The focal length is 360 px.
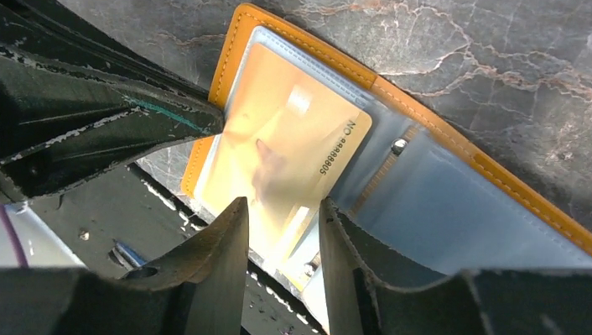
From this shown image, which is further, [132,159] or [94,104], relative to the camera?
[132,159]

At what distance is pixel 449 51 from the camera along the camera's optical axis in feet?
0.378

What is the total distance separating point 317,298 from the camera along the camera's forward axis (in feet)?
0.538

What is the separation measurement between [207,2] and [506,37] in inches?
4.59

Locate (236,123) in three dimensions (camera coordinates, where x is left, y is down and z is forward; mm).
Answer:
(26, -19, 154)

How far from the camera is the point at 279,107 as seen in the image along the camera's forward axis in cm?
14.1

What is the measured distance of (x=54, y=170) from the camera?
139mm

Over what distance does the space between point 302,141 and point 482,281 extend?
0.358 feet

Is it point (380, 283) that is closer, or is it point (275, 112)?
point (380, 283)

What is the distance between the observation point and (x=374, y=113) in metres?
0.125

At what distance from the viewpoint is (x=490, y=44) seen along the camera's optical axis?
110 millimetres

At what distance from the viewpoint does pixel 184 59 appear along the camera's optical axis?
0.172 meters

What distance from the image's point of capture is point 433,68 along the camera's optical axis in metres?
0.119

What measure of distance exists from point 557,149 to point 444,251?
0.150 ft

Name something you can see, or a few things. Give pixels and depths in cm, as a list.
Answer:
- gold credit card (287, 137): 14.3 cm

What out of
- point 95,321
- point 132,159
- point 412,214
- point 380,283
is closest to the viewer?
point 95,321

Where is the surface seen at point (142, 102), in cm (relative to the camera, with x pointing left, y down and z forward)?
(5.6, -2.4, 13.1)

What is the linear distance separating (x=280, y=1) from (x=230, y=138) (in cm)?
6.0
